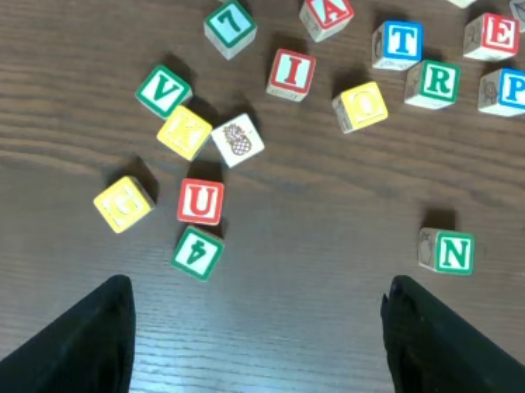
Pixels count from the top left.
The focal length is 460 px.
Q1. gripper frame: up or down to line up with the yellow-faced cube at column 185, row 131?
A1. Down.

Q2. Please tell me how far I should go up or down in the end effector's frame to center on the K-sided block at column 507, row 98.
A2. 0.054 m down.

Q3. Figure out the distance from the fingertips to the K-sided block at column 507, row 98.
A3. 0.333 m.

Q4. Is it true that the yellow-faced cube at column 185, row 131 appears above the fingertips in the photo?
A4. Yes.

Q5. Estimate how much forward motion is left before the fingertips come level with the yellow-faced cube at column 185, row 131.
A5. 0.230 m.

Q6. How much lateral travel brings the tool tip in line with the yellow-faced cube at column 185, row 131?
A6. 0.051 m left.

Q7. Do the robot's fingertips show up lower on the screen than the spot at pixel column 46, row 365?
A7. No.

